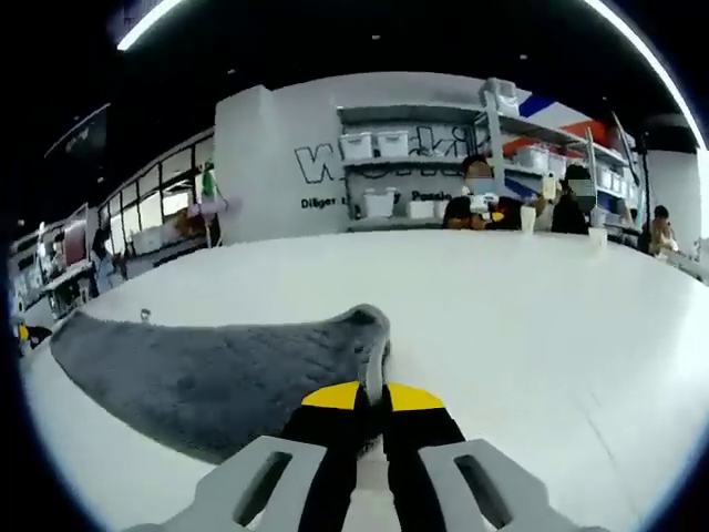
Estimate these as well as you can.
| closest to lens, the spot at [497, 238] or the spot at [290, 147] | the spot at [497, 238] |
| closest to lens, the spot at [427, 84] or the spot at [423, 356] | the spot at [423, 356] |
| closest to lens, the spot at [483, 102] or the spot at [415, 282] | the spot at [415, 282] |
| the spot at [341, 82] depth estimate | 2.11 m |
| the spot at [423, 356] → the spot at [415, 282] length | 0.20 m |
